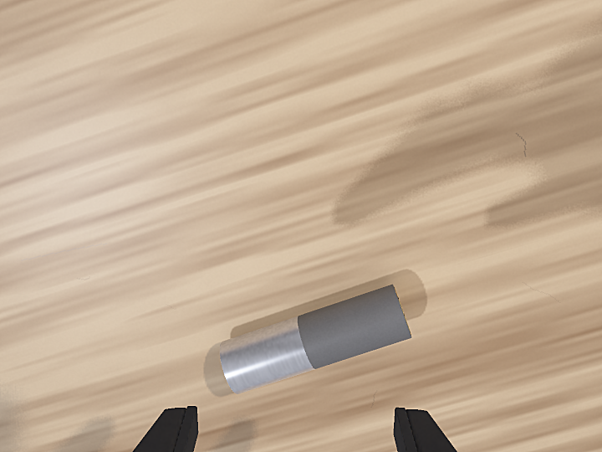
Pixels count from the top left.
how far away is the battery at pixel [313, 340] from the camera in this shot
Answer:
Somewhere near 21.8 cm.
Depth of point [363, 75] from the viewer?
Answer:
Maybe 20.8 cm.
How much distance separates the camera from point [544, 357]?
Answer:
Roughly 24.2 cm from the viewpoint.
